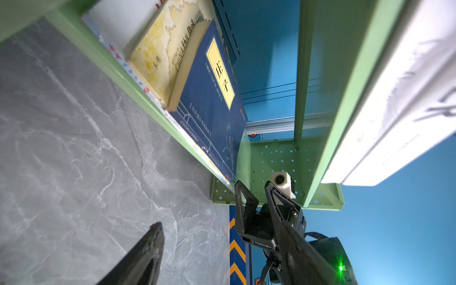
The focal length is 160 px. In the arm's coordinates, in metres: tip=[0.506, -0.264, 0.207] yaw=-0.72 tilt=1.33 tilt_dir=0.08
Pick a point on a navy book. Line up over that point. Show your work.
Navy book: pixel (209, 114)
Where the gripper would land: (34, 218)
Error right in the image ≈ 0.059 m
Error up in the image ≈ 0.105 m
Image right, in the arm's axes = (cos(yaw), sin(yaw)) = (cos(-0.72), sin(-0.72)) = (0.752, -0.659)
Image up, in the arm's axes = (-sin(yaw), cos(yaw)) = (0.659, 0.752)
Move = error right · image right + error up · image up = 0.059 · (0.752, -0.659) + 0.105 · (0.659, 0.752) = (0.114, 0.040) m
Goal = tip + move = (0.506, -0.264) + (0.114, 0.040) = (0.620, -0.224) m
Length of the move = √(0.114² + 0.040²) = 0.121 m
Lined up to begin with (within 0.02 m)? 0.121 ≥ 0.02, so no
